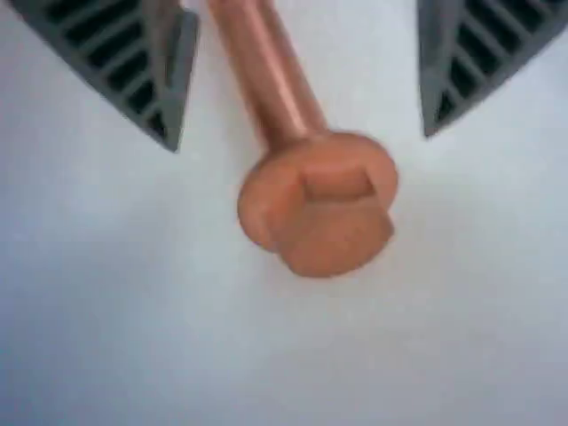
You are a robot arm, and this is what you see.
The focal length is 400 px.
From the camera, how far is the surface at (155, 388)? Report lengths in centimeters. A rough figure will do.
17 cm
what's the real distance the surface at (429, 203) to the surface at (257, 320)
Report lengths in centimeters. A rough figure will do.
8 cm
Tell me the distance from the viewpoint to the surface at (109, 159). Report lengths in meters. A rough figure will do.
0.13 m
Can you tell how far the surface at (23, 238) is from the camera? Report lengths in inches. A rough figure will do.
5 in
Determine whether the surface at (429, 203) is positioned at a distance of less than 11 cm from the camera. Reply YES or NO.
NO
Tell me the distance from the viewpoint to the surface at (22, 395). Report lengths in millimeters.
165 mm
